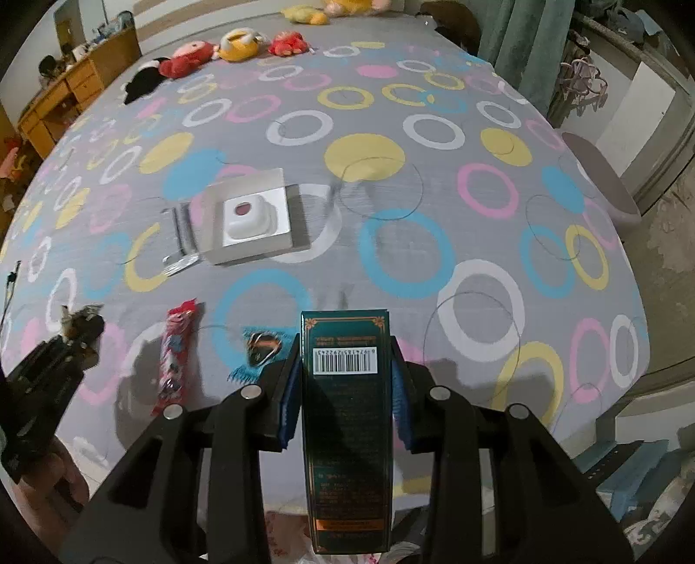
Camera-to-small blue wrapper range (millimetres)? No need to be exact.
207 millimetres
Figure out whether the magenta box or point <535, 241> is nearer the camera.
not in view
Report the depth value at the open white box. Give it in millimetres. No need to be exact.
265 millimetres
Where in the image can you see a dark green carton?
<348, 434>
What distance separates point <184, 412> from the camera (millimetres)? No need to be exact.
62 millimetres
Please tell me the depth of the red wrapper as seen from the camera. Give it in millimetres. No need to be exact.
202 millimetres
